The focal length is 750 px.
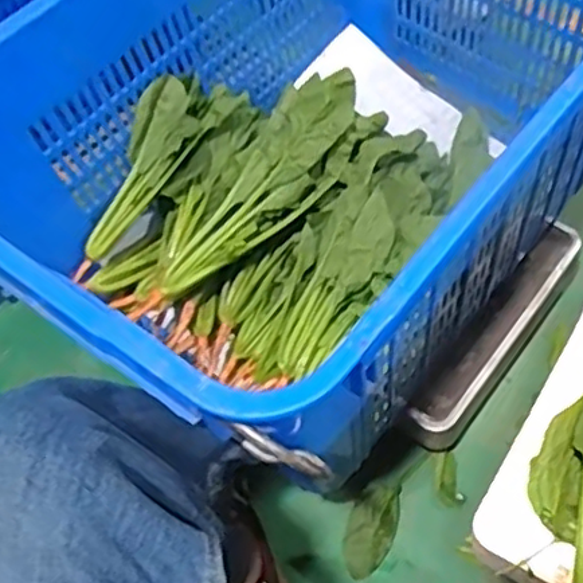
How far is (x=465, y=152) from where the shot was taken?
71.6cm

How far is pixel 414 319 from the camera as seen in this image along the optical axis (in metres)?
0.591

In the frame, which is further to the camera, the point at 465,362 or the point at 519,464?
the point at 465,362

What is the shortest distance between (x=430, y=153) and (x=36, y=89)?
1.203 feet

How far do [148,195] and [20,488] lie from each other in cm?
49.0

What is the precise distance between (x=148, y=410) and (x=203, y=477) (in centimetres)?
11.8

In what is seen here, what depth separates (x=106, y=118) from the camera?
773mm

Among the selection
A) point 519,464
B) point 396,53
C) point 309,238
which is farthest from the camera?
point 396,53

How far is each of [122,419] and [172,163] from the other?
0.350 meters

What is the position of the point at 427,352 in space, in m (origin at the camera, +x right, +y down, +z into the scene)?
(0.129, 0.058, 0.692)

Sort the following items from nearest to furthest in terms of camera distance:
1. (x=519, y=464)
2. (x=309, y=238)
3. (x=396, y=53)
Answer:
(x=519, y=464)
(x=309, y=238)
(x=396, y=53)

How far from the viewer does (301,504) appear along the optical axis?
815 mm

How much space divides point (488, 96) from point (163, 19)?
40.0 centimetres

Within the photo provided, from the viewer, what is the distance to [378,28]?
980mm

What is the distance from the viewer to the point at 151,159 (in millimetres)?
789

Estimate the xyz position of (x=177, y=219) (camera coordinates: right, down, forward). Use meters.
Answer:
(-0.108, -0.069, 0.796)

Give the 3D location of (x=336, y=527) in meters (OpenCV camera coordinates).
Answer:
(0.049, 0.255, 0.795)

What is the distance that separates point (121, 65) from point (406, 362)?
0.383 metres

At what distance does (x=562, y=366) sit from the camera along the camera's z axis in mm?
463

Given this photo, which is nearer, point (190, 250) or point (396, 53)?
point (190, 250)

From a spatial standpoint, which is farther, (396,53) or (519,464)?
(396,53)

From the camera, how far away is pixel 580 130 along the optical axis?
0.698 m

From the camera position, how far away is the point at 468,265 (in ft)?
2.044
